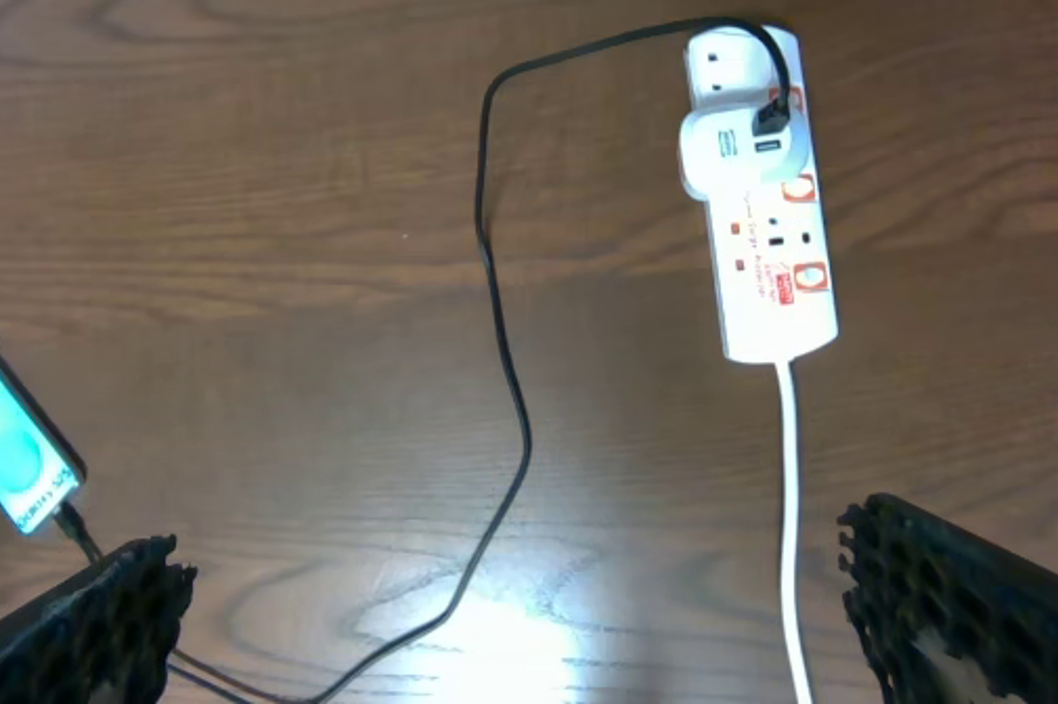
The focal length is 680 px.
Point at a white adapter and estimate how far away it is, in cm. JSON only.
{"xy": [751, 172], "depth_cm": 37.9}
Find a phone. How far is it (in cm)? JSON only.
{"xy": [24, 462], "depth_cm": 52.1}
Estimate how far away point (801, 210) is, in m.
0.41
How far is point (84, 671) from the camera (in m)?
0.08
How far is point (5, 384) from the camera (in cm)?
52.8
